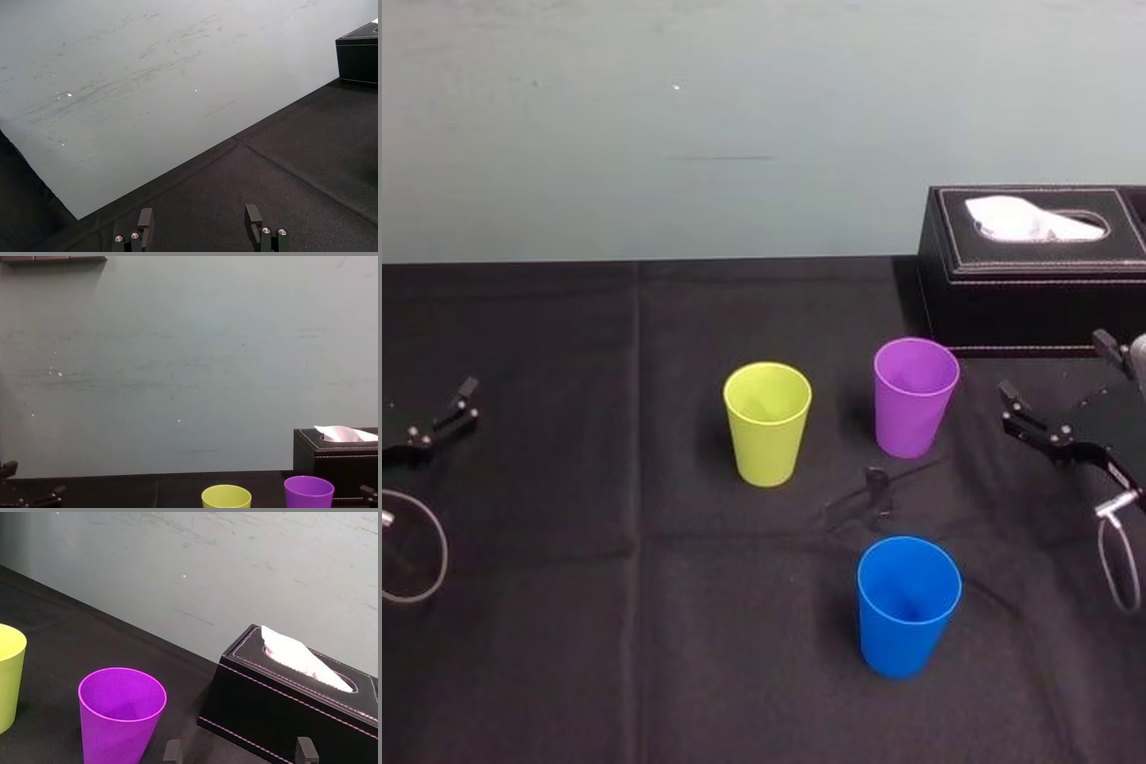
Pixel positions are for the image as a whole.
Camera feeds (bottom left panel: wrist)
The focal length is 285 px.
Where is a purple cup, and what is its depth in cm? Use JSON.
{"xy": [121, 722], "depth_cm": 18.6}
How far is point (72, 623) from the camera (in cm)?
42.6
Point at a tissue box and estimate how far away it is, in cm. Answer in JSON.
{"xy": [312, 718], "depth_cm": 27.2}
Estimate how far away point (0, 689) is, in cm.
21.1
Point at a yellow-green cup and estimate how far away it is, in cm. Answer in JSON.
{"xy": [2, 678], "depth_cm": 20.7}
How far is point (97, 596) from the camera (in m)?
0.800
